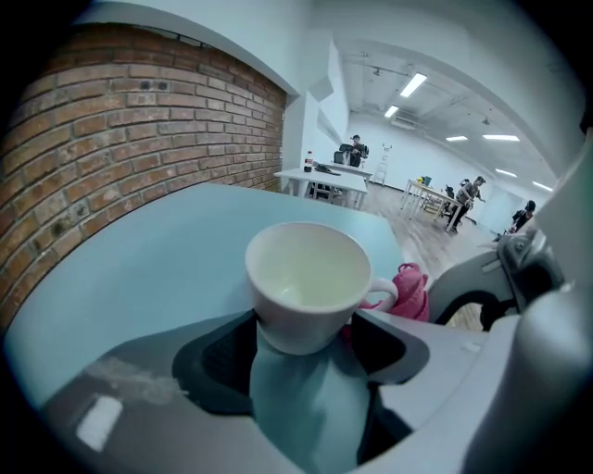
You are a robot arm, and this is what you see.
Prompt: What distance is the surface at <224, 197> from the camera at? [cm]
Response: 41.4 cm

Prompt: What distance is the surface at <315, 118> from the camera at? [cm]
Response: 112.9 cm

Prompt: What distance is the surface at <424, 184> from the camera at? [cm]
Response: 245.3 cm

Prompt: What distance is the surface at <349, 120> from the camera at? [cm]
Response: 363.7 cm

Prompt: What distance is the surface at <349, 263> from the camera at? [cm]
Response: 10.9 cm

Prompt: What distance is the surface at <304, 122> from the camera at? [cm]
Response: 97.1 cm

